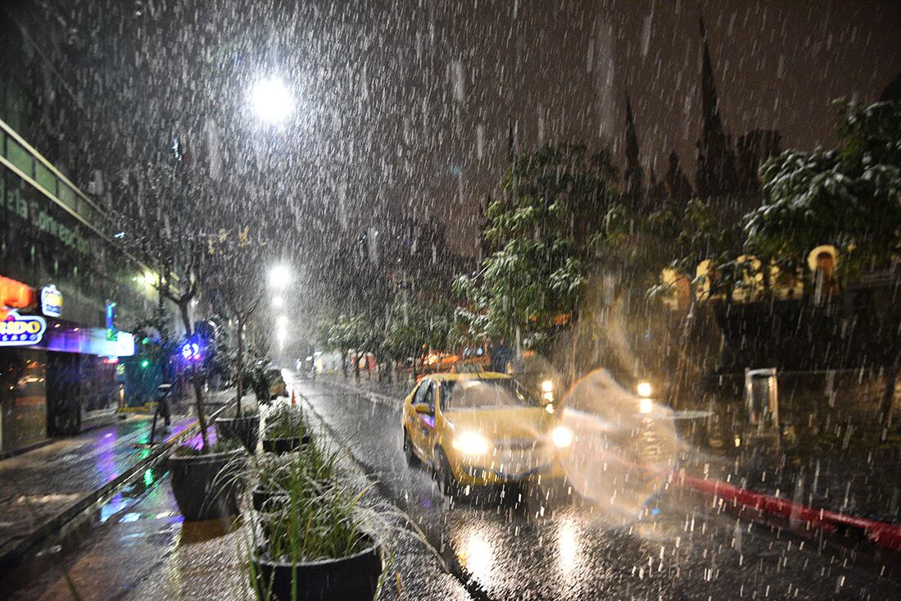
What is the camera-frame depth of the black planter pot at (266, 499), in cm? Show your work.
Edge pixels: (251, 494), (285, 494)
Real size parallel to the image plane: about 24.6 cm
Size in the image = 285 - 251 = 34 px
Focal length: about 680 px
Depth = focal length * real size / size in the image = 680 * 24.6 / 34 = 492.0 cm
